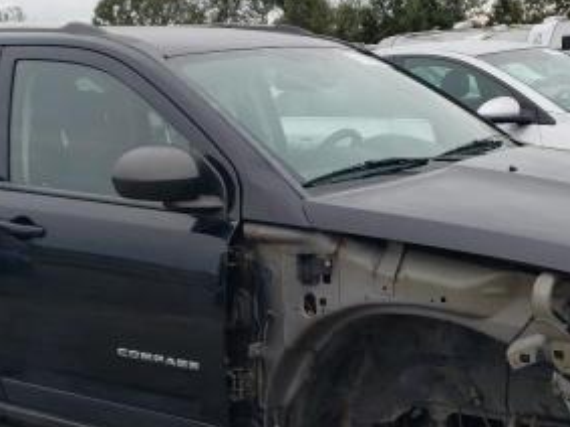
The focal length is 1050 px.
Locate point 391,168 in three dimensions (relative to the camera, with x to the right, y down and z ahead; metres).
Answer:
(0.36, -0.15, 3.54)

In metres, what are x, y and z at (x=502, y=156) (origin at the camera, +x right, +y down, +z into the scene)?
(0.79, -0.21, 3.81)

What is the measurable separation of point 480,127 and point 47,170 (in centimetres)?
176

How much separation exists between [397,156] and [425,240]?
0.83m

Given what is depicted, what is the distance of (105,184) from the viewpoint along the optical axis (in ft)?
11.9

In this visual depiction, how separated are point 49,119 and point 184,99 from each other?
65cm

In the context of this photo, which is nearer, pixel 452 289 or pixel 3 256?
pixel 452 289

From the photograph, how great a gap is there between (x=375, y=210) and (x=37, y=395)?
1.57 m

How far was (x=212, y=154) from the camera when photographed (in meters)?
3.36

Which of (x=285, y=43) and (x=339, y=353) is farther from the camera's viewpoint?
(x=285, y=43)

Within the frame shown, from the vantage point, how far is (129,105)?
3.65 metres

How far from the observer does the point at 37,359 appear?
3.79m

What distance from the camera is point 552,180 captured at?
3336 mm

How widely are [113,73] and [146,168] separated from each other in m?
0.62

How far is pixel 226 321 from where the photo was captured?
325 centimetres

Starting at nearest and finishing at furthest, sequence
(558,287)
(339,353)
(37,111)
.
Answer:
(558,287), (339,353), (37,111)

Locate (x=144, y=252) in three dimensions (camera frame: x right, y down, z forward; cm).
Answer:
(-46, 13, 340)

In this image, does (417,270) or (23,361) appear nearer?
(417,270)

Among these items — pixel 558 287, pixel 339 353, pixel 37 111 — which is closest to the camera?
pixel 558 287

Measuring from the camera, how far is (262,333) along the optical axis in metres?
3.25

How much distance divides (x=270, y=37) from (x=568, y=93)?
3900 mm

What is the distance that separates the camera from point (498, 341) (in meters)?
2.92

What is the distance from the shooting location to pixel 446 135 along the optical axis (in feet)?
13.3
